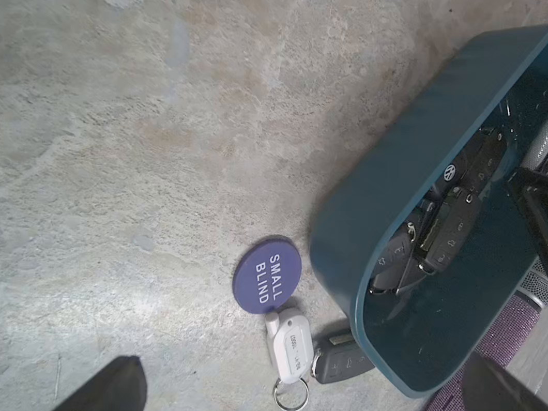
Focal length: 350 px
1. Give me the depth of the purple disc marked SMALL BLIND at 267,279. [millimeters]
215
